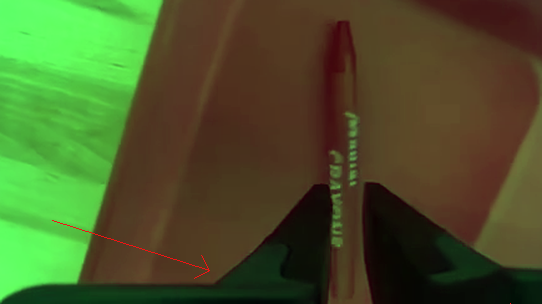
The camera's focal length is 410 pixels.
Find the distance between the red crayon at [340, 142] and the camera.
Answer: Roughly 12.2 centimeters from the viewpoint.
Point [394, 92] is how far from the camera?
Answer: Around 12.8 centimeters.
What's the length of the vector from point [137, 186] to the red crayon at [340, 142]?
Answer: Close to 6.3 centimeters.
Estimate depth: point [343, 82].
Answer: Looks like 11.9 centimeters.
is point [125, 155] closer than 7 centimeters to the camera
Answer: no
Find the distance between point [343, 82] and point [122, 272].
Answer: Estimated: 9.1 centimeters.
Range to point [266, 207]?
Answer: That's 13.5 centimeters.
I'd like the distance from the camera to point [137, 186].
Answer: 12.7 centimeters or so.
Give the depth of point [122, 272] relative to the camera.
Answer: It's about 13.4 centimeters away.
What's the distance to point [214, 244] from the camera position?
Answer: Point [214, 244] sits about 13.7 centimeters away.
